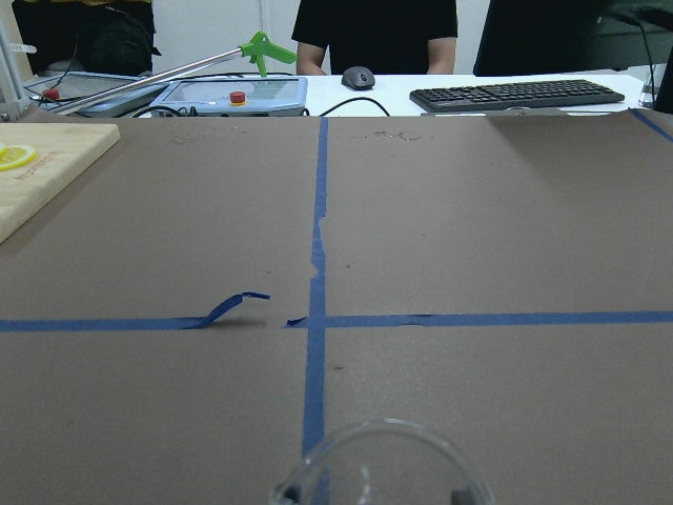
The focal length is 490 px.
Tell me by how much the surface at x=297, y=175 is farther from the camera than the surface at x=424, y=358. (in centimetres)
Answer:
20.7
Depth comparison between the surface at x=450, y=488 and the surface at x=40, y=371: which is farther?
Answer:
surface at x=40, y=371
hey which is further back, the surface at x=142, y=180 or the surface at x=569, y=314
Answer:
surface at x=142, y=180
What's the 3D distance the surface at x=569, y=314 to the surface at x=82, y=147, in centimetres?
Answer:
46.0
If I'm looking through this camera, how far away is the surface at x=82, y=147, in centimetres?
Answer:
48.4
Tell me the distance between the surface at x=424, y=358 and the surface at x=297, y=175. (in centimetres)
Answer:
26.0
